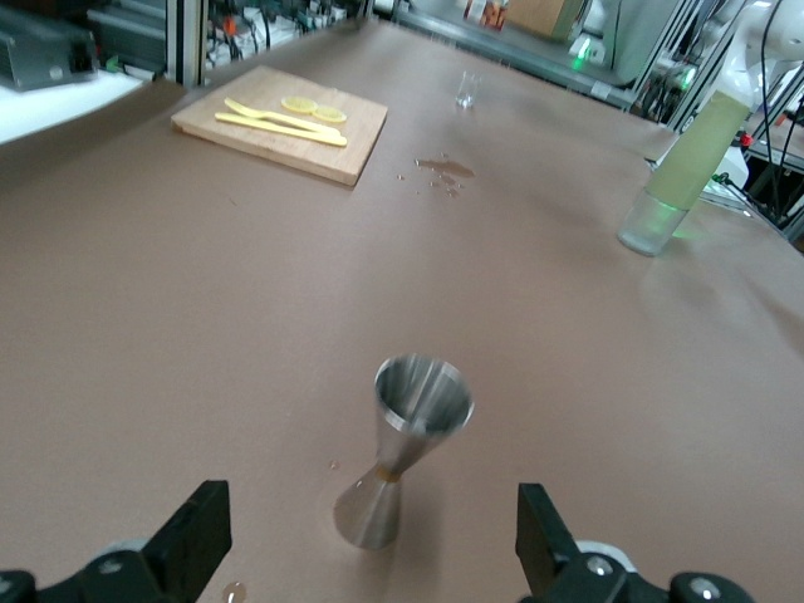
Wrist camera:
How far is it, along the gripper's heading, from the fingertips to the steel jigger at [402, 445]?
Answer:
About 8.3 centimetres.
